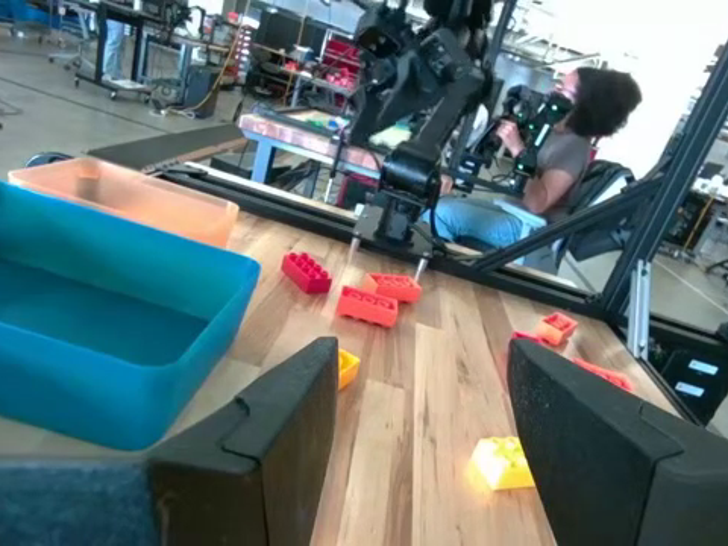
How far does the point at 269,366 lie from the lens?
0.415 meters

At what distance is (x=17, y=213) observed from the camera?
0.438m

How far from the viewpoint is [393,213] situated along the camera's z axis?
0.755 m

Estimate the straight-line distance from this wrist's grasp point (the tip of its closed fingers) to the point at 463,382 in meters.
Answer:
0.386

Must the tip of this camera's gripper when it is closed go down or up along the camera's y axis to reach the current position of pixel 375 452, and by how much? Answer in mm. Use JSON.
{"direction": "down", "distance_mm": 110}

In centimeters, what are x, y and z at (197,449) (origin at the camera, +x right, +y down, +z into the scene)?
(-2.1, 2.2, 6.2)

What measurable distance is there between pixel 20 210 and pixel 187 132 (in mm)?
4720

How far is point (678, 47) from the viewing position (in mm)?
3475

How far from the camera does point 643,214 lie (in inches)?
27.79

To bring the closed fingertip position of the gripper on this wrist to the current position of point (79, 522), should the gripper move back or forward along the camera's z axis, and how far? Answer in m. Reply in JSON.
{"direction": "back", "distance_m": 0.072}

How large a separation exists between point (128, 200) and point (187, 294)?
21.6cm

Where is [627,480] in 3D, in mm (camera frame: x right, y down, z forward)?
(34, 27, 61)

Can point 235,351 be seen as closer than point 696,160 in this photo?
Yes

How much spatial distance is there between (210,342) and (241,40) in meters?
4.695

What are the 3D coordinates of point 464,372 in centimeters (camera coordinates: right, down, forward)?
(10.3, 10.1, 49.5)

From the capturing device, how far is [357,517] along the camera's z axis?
296 millimetres

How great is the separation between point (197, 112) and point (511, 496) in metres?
5.327

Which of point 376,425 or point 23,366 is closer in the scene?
point 23,366

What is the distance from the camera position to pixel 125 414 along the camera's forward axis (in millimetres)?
278

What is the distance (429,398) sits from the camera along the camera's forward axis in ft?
1.428

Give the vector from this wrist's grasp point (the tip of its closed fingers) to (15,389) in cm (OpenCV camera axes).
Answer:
(-20.7, 4.4, 16.8)

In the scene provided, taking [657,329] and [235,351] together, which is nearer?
[235,351]

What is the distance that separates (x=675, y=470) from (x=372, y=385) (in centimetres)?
38.4

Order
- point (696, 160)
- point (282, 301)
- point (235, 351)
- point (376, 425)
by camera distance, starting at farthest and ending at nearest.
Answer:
point (696, 160)
point (282, 301)
point (235, 351)
point (376, 425)

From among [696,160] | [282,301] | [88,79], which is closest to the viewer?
[282,301]

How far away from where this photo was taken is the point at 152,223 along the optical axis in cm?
59.3

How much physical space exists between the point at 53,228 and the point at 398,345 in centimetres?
33.4
